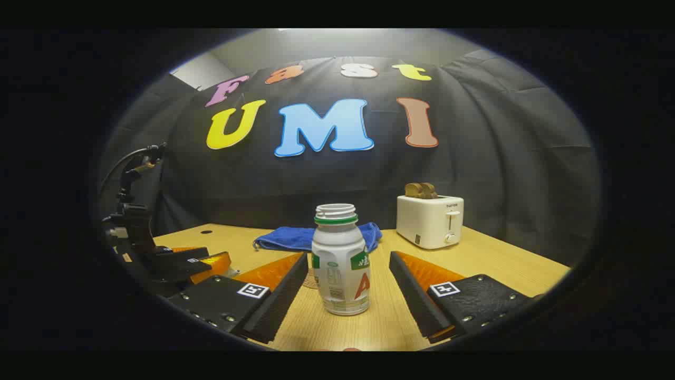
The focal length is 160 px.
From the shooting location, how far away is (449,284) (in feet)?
0.213

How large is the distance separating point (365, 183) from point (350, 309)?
1.573 ft

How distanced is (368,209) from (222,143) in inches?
28.81

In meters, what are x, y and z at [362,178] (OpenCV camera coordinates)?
(0.085, -0.100, 0.565)

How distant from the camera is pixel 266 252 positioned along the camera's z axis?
390 mm

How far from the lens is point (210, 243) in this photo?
41.0 cm

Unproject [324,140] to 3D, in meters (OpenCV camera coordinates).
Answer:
(-0.051, -0.258, 0.539)

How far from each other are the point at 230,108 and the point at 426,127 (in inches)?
36.09

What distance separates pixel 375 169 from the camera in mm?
554

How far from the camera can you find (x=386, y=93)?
0.479 m

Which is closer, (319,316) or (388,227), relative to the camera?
(319,316)

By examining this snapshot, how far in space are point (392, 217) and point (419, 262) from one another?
19.30 inches

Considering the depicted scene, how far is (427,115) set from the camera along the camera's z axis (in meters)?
0.487

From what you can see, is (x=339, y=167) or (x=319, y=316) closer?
(x=319, y=316)

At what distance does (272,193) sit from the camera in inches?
23.53

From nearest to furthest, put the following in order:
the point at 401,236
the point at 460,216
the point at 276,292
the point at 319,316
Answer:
the point at 276,292 → the point at 319,316 → the point at 460,216 → the point at 401,236

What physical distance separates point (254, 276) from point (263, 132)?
2.120ft

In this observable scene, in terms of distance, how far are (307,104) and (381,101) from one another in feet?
0.977

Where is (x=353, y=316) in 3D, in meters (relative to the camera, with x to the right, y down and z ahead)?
(0.021, 0.178, 0.161)

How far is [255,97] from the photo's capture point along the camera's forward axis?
0.492m

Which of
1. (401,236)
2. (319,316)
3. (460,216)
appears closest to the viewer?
(319,316)

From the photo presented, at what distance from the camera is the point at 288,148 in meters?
0.553

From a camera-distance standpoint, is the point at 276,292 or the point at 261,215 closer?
the point at 276,292
